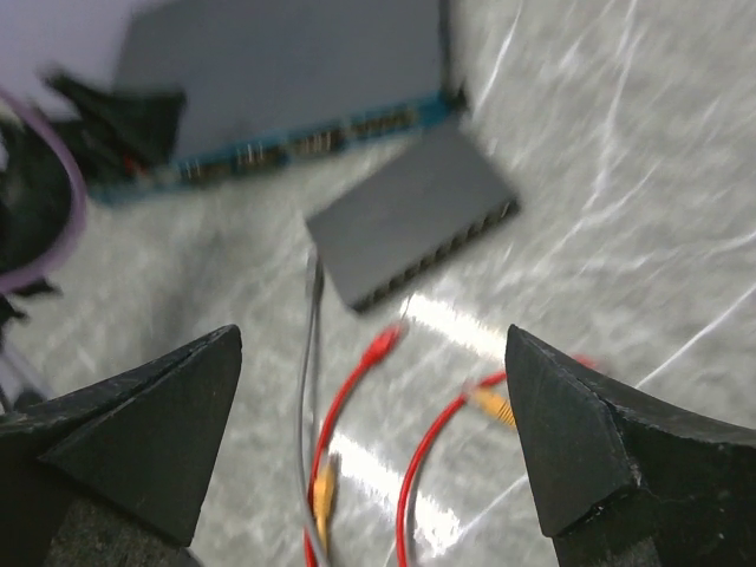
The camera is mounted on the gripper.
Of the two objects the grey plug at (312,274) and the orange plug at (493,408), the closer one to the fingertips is the orange plug.
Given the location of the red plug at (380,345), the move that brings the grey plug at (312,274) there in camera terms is 6.1 centimeters to the right, 5.5 centimeters down and 5.3 centimeters back.
